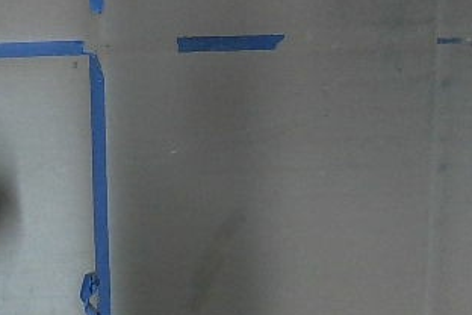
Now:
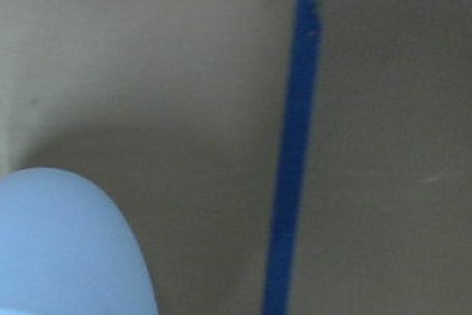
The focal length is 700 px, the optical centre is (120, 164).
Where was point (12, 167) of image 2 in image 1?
out of view
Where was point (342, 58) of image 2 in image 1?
[117, 92]
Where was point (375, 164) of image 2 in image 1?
[142, 146]
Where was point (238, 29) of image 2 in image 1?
[62, 81]
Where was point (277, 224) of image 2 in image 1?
[95, 182]
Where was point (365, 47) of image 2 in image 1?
[128, 86]
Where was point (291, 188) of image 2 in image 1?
[99, 162]
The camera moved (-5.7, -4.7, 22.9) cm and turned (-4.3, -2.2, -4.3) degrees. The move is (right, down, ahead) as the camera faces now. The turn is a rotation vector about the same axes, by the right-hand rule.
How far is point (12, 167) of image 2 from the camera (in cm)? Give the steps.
Same point in image 1: out of view, so can't triangulate
Depth ≈ 26.1 cm
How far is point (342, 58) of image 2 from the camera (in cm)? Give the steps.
Same point in image 1: (117, 92)
Lens distortion: small
Corrected for the turn = (117, 92) rotated by (4.3, 2.2, 4.3) degrees = (151, 39)
Parallax in x = 151 - 342 = -191 px
Pixels from centre = 151 - 120 = 31 px
Depth = (focal length · move right - pixels from centre · move ahead) / parallax = (700 · (-5.7) - 31 · 22.9) / (-191) = (-3990 - 709.9) / (-191) = -4699.9 / (-191) = 24.6 cm
